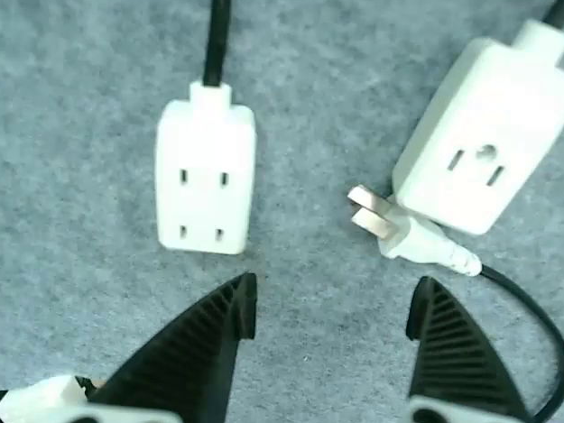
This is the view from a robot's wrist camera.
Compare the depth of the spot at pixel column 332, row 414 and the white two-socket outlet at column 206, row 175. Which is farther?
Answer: The spot at pixel column 332, row 414.
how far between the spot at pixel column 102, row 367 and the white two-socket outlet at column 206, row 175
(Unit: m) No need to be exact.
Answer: About 0.15 meters.
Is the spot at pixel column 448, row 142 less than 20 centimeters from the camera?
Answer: Yes.
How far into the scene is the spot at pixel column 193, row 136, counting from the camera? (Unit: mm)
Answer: About 122 millimeters.
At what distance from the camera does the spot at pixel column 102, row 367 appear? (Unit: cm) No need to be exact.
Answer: About 22 centimeters.
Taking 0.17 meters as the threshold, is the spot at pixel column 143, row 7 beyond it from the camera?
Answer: No.
